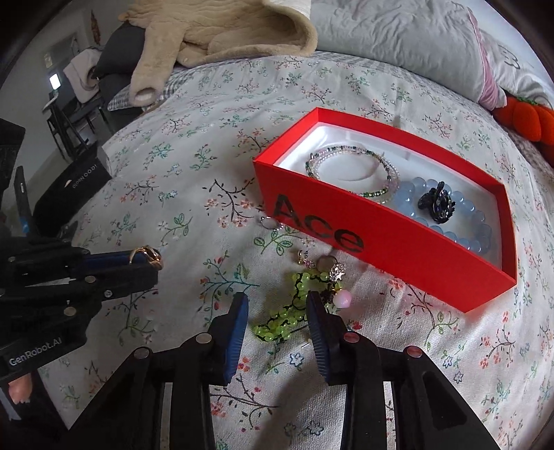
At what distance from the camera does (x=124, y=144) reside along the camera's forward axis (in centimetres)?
28.1

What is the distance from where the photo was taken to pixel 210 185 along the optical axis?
0.18 metres

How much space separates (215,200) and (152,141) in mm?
196

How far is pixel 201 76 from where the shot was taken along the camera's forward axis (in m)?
0.41

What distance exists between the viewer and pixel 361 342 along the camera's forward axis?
0.236 ft

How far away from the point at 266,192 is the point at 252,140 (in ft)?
0.38

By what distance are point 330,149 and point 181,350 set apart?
0.16 m

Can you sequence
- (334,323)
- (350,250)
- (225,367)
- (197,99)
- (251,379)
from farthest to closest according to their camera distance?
1. (197,99)
2. (350,250)
3. (251,379)
4. (334,323)
5. (225,367)

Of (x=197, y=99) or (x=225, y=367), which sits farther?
(x=197, y=99)

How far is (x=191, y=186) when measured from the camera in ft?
0.60

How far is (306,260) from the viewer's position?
5.79 inches

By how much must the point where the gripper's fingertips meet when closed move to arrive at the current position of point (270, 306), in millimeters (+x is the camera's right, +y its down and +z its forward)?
(-6, 4, 4)

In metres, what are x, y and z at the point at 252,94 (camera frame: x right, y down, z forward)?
(-0.051, -0.298, 0.348)

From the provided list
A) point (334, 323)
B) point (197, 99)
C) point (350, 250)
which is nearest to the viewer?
point (334, 323)

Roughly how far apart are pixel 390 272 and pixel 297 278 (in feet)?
0.21

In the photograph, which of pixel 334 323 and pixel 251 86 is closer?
pixel 334 323

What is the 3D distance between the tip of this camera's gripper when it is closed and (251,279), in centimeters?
2.6

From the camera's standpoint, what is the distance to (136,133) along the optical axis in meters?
0.29

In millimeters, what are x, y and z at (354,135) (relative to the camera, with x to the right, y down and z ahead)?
(64, -90, 153)

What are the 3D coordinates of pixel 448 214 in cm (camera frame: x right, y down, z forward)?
(10.3, -1.8, 9.9)

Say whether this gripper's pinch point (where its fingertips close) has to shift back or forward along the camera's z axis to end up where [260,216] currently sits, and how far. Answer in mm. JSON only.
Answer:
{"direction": "forward", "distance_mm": 42}

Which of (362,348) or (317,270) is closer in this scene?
(362,348)

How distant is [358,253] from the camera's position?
137mm

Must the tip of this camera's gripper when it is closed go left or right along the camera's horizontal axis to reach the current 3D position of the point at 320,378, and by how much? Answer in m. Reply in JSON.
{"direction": "right", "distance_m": 0.023}

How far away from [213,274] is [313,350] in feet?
0.28

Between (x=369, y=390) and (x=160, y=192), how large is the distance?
0.727 ft

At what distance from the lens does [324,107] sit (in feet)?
0.95
